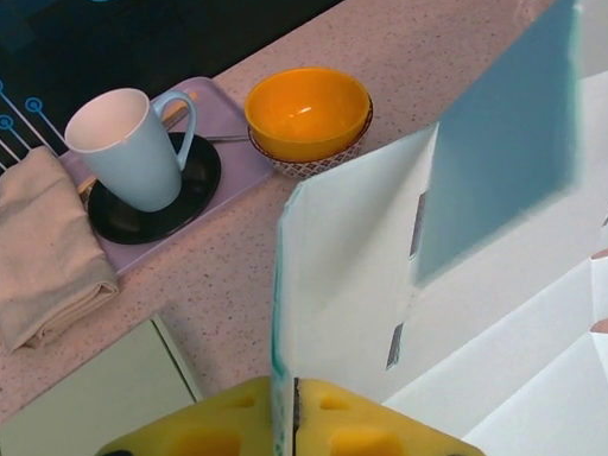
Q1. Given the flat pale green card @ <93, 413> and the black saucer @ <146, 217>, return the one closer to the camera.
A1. the flat pale green card

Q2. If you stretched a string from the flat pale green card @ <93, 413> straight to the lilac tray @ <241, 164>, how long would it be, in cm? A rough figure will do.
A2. 28 cm

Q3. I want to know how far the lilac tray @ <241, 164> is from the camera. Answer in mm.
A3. 492 mm

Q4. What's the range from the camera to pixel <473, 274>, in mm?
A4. 156 mm

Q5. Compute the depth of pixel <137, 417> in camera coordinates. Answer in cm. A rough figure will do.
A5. 32 cm

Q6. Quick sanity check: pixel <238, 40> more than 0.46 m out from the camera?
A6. yes

